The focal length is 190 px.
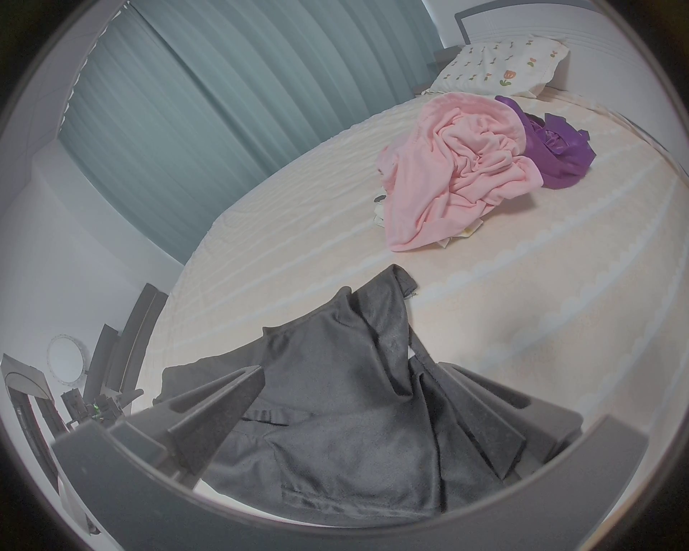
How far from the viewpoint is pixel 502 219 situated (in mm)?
174

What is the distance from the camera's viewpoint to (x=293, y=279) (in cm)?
29.7

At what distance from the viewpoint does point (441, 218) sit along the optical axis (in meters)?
0.172

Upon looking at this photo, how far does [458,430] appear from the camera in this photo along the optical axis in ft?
0.309

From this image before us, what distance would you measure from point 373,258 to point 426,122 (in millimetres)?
191

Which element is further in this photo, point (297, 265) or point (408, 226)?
point (297, 265)

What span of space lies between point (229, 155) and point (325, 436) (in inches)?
67.46

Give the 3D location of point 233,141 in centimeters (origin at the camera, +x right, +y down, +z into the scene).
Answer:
(-83.3, -100.1, 107.1)

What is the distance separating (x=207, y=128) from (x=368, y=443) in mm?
1810

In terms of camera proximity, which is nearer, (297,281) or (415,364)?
(415,364)

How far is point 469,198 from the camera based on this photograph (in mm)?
175

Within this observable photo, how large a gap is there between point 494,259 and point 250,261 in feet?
1.512

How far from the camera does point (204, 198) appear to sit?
4.506 feet

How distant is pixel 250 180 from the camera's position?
1328mm

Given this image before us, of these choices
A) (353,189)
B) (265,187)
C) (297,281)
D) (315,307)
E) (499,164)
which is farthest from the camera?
(265,187)

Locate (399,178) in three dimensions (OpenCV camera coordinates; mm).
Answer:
(68, -120, 208)

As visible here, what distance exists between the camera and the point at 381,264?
227 mm

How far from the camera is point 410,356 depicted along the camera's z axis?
0.147 m

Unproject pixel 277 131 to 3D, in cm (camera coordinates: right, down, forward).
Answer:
(-47.6, -102.9, 107.1)

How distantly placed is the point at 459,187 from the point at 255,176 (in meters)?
1.575

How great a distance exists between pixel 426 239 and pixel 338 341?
0.139m

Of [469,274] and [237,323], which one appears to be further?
[237,323]

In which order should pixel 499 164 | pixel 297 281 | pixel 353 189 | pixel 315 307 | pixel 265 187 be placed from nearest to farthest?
pixel 499 164, pixel 315 307, pixel 297 281, pixel 353 189, pixel 265 187
